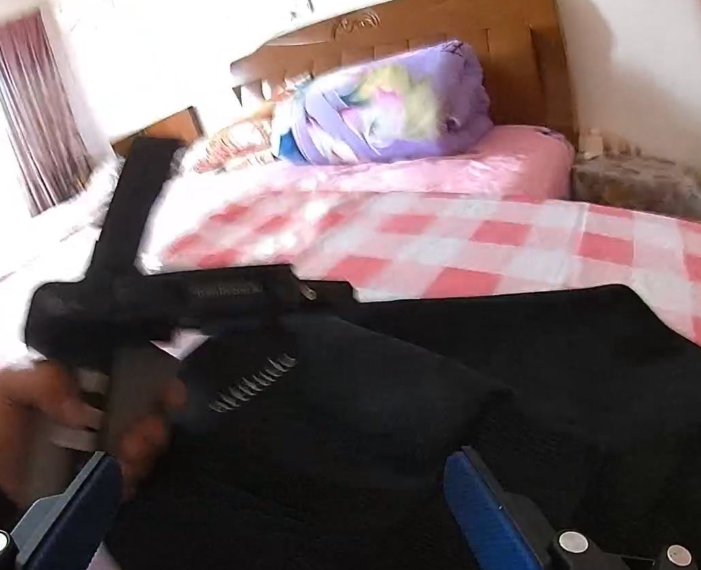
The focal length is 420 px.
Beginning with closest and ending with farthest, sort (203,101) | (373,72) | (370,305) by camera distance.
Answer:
(370,305)
(373,72)
(203,101)

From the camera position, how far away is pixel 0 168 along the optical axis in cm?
292.5

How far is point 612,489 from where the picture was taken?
0.444 ft

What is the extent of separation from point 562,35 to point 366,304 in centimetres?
155.1

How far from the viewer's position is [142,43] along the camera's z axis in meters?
2.523

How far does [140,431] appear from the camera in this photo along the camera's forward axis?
0.181 m

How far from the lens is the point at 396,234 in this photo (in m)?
0.461

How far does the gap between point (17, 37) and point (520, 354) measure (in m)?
4.858

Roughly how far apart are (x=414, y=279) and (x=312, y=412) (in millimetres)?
190

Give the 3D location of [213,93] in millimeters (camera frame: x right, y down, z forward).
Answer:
(-835, -1278, 2443)

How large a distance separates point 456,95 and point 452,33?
1.662 feet

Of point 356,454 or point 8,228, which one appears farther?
point 8,228

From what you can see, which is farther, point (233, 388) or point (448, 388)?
point (233, 388)

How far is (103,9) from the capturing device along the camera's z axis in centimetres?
251.2

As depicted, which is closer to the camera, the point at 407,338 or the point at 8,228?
the point at 407,338

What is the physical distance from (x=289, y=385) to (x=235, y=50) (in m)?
2.498

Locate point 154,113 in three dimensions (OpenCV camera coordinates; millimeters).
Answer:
(-1472, -1404, 2866)

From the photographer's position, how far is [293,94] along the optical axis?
140.2cm

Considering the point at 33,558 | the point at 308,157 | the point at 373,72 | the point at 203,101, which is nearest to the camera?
the point at 33,558

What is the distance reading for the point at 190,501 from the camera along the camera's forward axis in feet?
0.565

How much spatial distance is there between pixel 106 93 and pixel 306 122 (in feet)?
9.610

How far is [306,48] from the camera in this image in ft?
6.028

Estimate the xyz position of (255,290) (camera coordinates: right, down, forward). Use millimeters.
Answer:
(-38, 2, 166)
